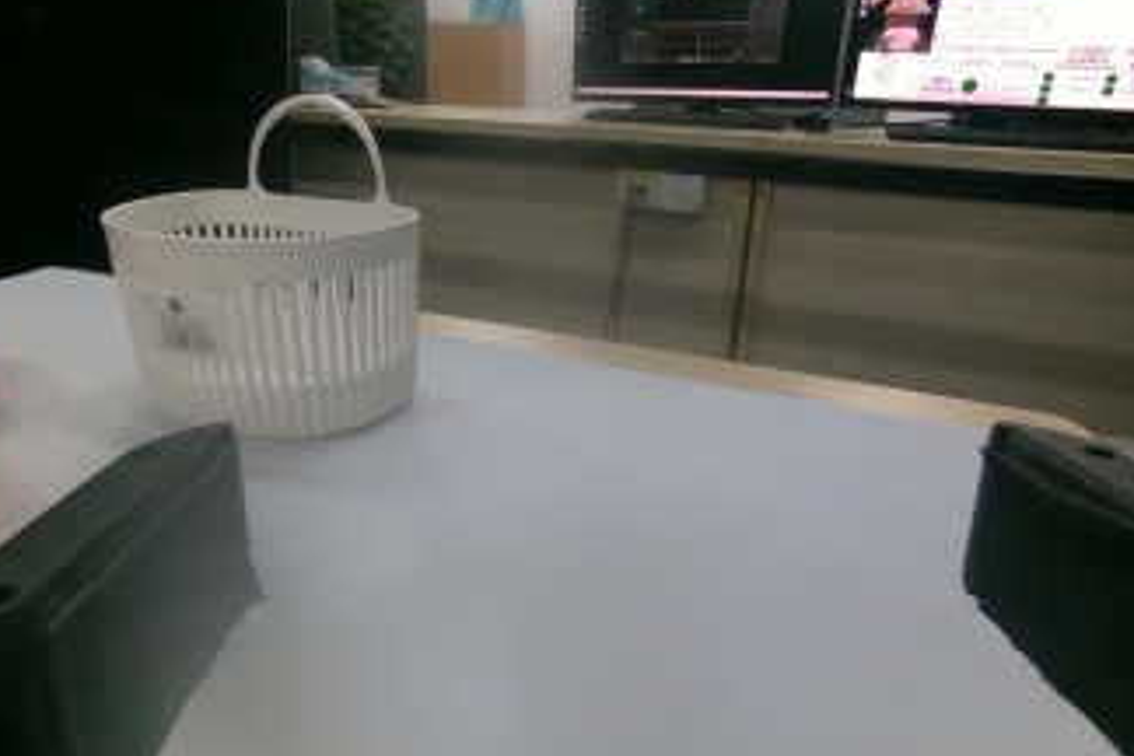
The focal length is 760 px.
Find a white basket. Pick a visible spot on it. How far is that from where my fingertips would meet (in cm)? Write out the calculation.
Where the fingertips would meet: pixel (597, 441), depth ≈ 11.2 cm
White basket: pixel (267, 281), depth ≈ 33.4 cm
Forward = object depth - fingertip depth = 33.4 - 11.2 = 22.2 cm
Right of the fingertips ≈ -12.7 cm
Down from the fingertips ≈ -5.7 cm
Distance = √(forward² + right² + down²) = √(22.2² + (-12.7)² + (-5.7)²) = 26.2 cm
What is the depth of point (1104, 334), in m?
1.34
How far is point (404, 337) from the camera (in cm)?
39.3
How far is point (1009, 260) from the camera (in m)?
1.35
